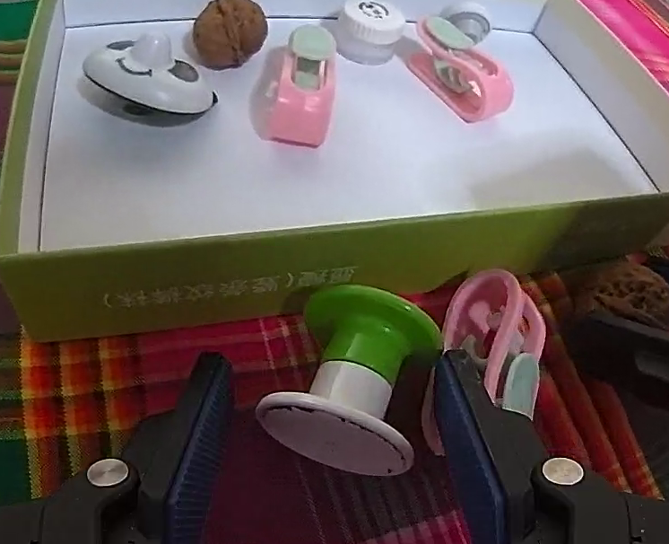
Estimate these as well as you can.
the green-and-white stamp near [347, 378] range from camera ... 11 cm
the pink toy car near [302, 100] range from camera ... 16 cm
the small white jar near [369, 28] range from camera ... 20 cm
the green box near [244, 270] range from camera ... 12 cm
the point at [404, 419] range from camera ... 13 cm
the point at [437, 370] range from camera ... 11 cm
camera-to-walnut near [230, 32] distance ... 18 cm
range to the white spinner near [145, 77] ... 15 cm
